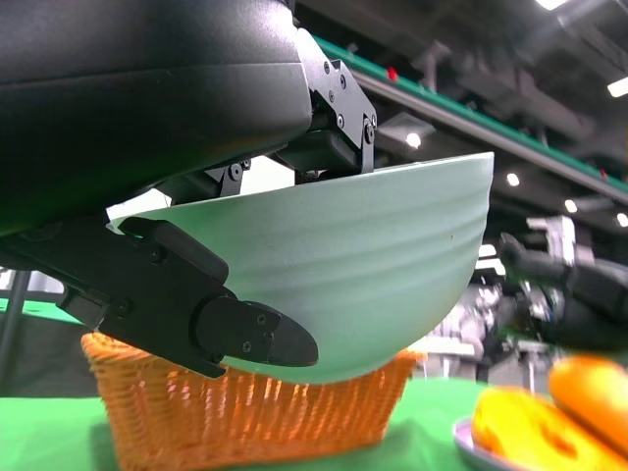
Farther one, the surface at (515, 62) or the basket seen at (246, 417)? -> the surface at (515, 62)
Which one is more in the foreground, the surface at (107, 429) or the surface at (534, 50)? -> the surface at (107, 429)
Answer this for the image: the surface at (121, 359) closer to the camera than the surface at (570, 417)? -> yes
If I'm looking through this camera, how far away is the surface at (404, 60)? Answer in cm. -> 398 cm
